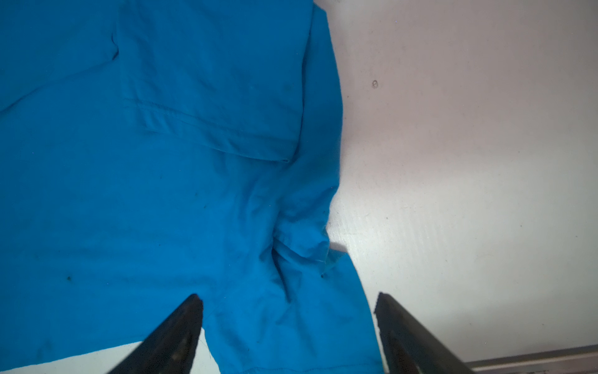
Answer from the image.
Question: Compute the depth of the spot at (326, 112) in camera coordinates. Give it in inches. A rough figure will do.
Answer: 7

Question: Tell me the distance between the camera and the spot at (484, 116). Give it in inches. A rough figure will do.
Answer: 7

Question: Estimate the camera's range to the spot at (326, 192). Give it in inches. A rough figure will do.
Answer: 7

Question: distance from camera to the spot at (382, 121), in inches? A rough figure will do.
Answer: 7

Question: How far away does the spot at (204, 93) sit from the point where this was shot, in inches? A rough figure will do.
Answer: 7

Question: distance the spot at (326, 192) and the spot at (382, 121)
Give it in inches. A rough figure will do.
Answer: 3

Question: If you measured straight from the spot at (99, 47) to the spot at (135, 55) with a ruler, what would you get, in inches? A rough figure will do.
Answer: 2

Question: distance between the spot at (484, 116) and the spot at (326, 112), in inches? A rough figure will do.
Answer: 5

